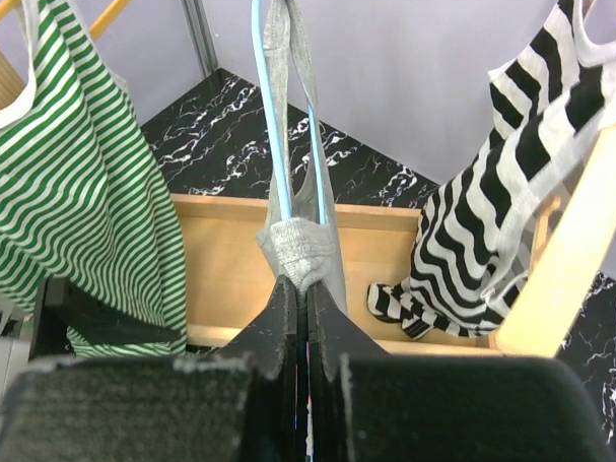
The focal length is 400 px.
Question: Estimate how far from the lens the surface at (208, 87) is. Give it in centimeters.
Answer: 89.0 cm

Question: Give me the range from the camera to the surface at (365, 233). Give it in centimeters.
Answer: 68.2 cm

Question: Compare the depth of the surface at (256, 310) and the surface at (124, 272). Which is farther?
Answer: the surface at (256, 310)

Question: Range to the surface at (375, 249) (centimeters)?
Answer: 66.6 cm

